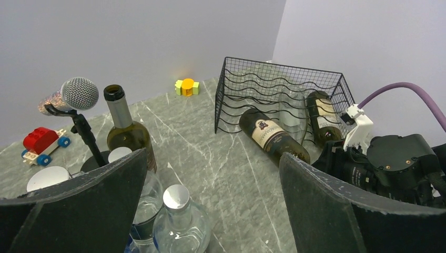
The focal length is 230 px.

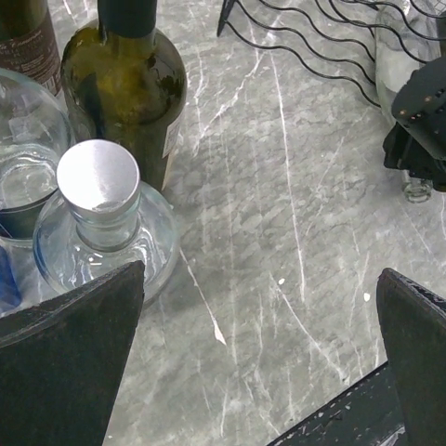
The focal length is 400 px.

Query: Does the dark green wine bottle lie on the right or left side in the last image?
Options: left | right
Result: left
